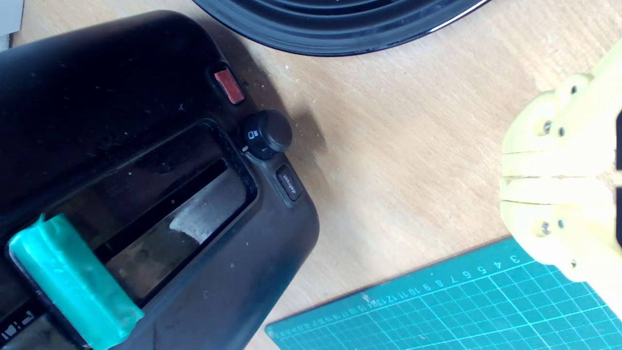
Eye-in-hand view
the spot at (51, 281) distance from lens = 15.9cm
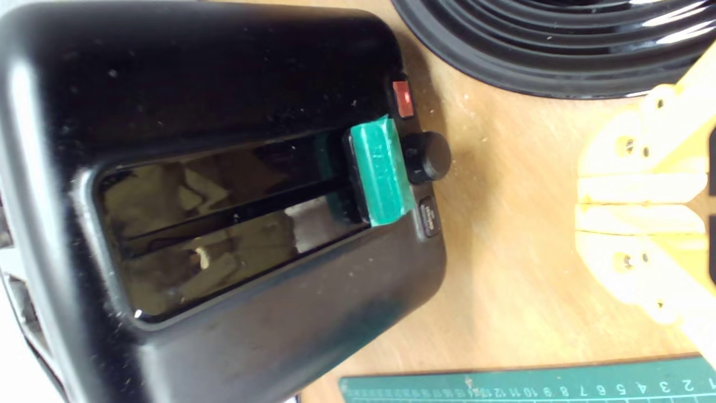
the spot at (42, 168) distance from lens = 16.5cm
